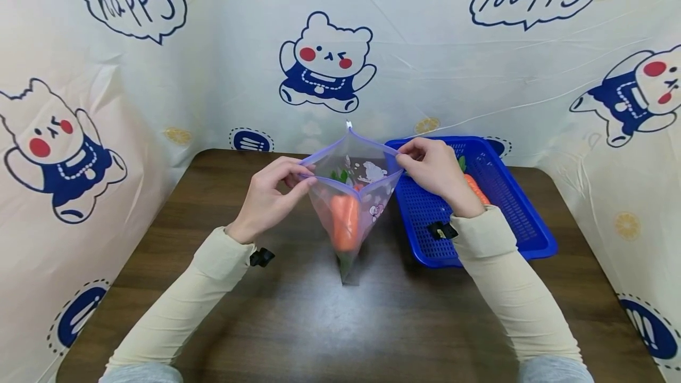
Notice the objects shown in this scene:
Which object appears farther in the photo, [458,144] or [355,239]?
[458,144]

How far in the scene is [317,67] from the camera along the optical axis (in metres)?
0.49

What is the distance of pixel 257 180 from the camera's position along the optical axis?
1.064ft

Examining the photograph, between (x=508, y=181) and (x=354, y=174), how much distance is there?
35.1 centimetres

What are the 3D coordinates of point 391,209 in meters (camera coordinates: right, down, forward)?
(0.101, 0.050, 0.614)

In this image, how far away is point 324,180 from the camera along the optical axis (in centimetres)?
34.9

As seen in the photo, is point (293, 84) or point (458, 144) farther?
point (458, 144)

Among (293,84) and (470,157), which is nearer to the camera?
(293,84)

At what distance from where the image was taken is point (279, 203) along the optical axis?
329 mm

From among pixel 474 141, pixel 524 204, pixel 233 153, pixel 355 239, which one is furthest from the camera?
pixel 233 153

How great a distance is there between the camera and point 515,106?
0.55m

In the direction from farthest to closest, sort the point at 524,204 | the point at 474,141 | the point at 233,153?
the point at 233,153, the point at 474,141, the point at 524,204

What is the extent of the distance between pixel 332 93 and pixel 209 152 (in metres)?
0.45

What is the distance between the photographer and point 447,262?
1.463 ft

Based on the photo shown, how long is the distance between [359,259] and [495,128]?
1.571 ft

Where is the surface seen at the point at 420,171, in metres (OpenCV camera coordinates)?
(0.095, -0.028, 0.336)

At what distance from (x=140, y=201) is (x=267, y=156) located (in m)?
0.33

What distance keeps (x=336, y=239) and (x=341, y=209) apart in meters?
0.06

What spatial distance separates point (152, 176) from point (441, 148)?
639 mm

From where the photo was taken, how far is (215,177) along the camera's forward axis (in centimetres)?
66.9

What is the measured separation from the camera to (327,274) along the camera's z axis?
0.51m

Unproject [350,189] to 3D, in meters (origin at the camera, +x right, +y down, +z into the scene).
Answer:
(0.000, -0.002, 0.333)

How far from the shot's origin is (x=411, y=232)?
1.508 ft
